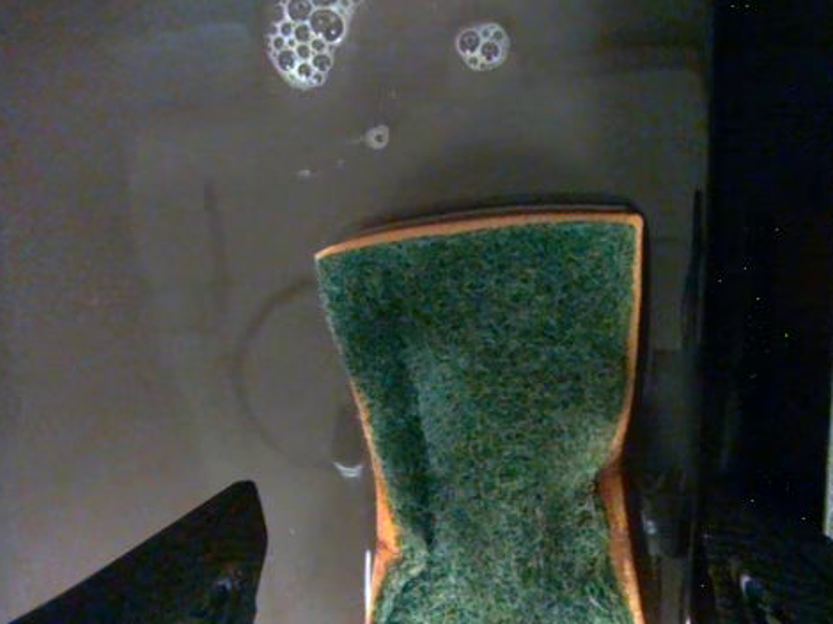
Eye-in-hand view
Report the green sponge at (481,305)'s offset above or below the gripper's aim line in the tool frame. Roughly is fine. 3 centimeters up
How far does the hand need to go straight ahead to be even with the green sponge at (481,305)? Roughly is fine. 2 centimeters
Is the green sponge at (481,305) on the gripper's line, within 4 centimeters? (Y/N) Y
